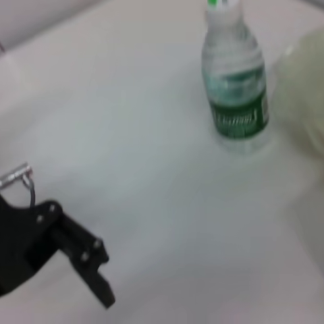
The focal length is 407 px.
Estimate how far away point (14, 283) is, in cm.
24.1
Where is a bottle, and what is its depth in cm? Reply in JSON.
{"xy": [235, 87], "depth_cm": 38.5}
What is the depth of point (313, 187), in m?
0.41
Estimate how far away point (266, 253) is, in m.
0.38
